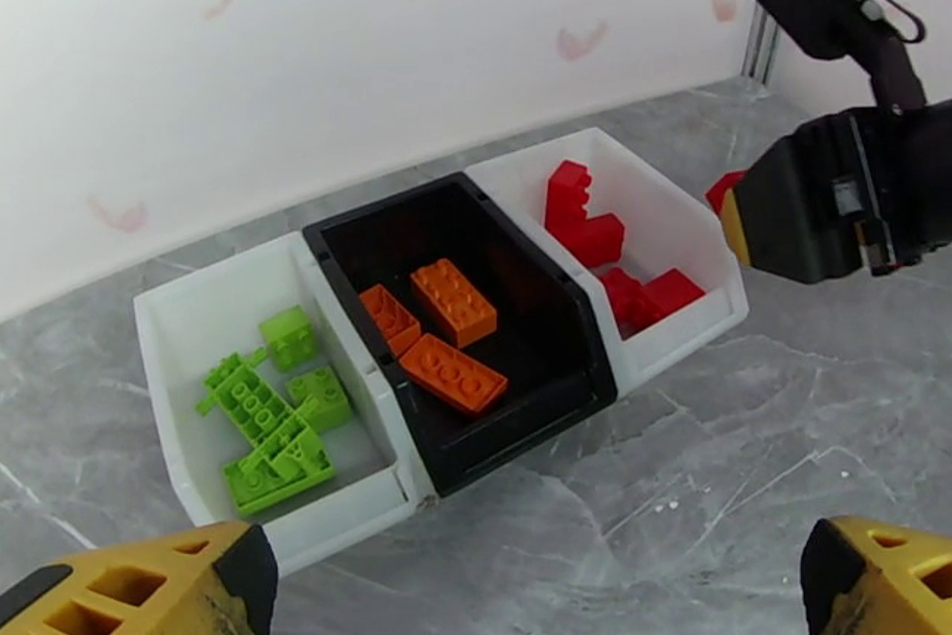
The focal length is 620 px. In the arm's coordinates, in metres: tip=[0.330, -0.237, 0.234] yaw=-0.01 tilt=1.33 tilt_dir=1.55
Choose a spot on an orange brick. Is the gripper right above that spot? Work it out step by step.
Orange brick: pixel (459, 310)
Going straight down, the gripper lands: below the image
Gap right in the image ≈ -0.044 m
Gap up in the image ≈ 0.245 m
Image right, in the arm's axes = (cos(yaw), sin(yaw)) = (cos(-0.01), sin(-0.01)) = (1.000, -0.010)
Image up, in the arm's axes = (-sin(yaw), cos(yaw)) = (0.010, 1.000)
Move = gap right × image right + gap up × image up = -0.044 × (1.000, -0.010) + 0.245 × (0.010, 1.000) = (-0.042, 0.245) m
Goal = tip + move = (0.330, -0.237) + (-0.042, 0.245) = (0.288, 0.008) m
Length of the move = √((-0.042)² + 0.245²) = 0.249 m
Lined up (within 0.02 m)? 0.249 ≥ 0.02, so no
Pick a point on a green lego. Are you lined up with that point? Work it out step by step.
Green lego: pixel (316, 385)
Going straight down, the gripper lands: below the image
Gap right in the image ≈ -0.127 m
Gap up in the image ≈ 0.180 m
Image right, in the arm's axes = (cos(yaw), sin(yaw)) = (cos(-0.01), sin(-0.01)) = (1.000, -0.010)
Image up, in the arm's axes = (-sin(yaw), cos(yaw)) = (0.010, 1.000)
Move = gap right × image right + gap up × image up = -0.127 × (1.000, -0.010) + 0.180 × (0.010, 1.000) = (-0.125, 0.181) m
Goal = tip + move = (0.330, -0.237) + (-0.125, 0.181) = (0.205, -0.056) m
Length of the move = √((-0.125)² + 0.181²) = 0.220 m
Lined up (within 0.02 m)? 0.220 ≥ 0.02, so no
